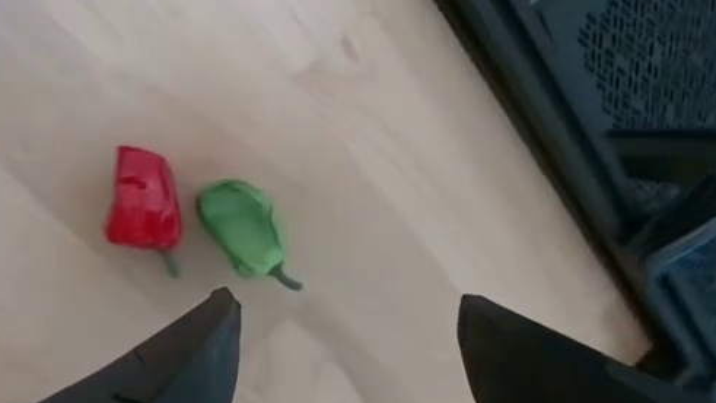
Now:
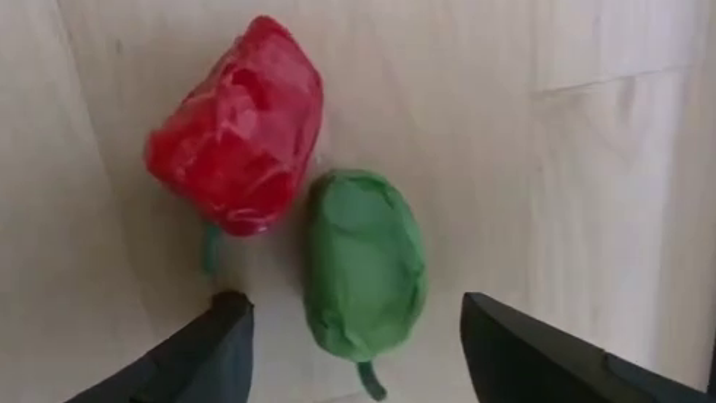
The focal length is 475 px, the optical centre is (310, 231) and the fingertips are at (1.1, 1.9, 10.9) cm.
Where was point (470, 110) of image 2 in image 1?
[260, 110]
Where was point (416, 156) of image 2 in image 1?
[248, 153]
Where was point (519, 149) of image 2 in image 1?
[304, 112]
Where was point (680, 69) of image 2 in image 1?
[371, 12]
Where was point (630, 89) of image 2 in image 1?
[346, 40]
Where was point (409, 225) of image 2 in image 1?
[256, 195]
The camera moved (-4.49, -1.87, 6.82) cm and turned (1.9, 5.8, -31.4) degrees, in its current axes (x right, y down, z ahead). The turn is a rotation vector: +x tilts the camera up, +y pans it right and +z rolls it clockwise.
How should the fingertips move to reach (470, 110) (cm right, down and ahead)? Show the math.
Same point in image 1: (260, 110)
Lens distortion: small
Corrected for the turn = (260, 110) rotated by (-1.9, -5.8, 31.4) degrees = (280, 104)
Disparity in x = 280 - 470 = -190 px
Pixels from centre = 280 - 310 = -30 px
Depth = (focal length * move right - pixels from centre * move ahead) / disparity = (475 * (-4.49) - (-30) * 6.82) / (-190) = (-2132.75 - (-204.6)) / (-190) = -1928.15 / (-190) = 10.1 cm
Right of the camera = (x - centre x) * depth / focal length = (470 - 310) * 10.1 / 475 = 3.4 cm
Down from the camera = (y - centre y) * depth / focal length = (110 - 231) * 10.1 / 475 = -2.6 cm
Offset = (right, down, depth) - fingertips = (3.4, -2.6, 10.1) - (1.1, 1.9, 10.9) = (2.3, -4.5, -0.8) cm
Would closing now pinch that exact spot? no
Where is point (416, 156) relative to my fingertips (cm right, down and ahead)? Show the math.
Same point in image 1: (248, 153)
Lens distortion: small
Corrected for the turn = (248, 153) rotated by (-1.9, -5.8, 31.4) degrees = (248, 134)
Disparity in x = 248 - 416 = -168 px
Pixels from centre = 248 - 310 = -62 px
Depth = (focal length * move right - pixels from centre * move ahead) / disparity = (475 * (-4.49) - (-62) * 6.82) / (-168) = (-2132.75 - (-422.84)) / (-168) = -1709.91 / (-168) = 10.2 cm
Right of the camera = (x - centre x) * depth / focal length = (416 - 310) * 10.2 / 475 = 2.3 cm
Down from the camera = (y - centre y) * depth / focal length = (156 - 231) * 10.2 / 475 = -1.6 cm
Offset = (right, down, depth) - fingertips = (2.3, -1.6, 10.2) - (1.1, 1.9, 10.9) = (1.2, -3.5, -0.7) cm
Would closing now pinch that exact spot? no
